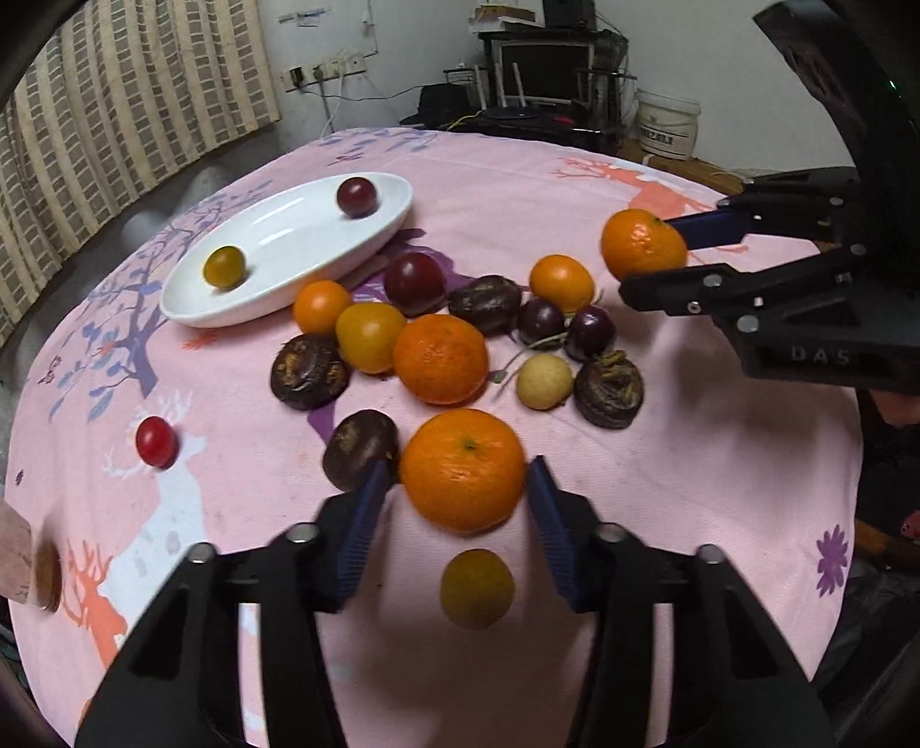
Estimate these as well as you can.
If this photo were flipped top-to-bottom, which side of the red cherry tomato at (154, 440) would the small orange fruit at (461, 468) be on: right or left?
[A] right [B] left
[A]

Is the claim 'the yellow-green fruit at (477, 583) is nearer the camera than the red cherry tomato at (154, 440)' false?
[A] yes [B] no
[B]

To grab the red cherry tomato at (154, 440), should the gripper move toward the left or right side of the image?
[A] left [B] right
[A]

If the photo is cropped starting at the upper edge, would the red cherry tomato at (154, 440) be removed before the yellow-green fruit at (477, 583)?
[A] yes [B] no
[A]

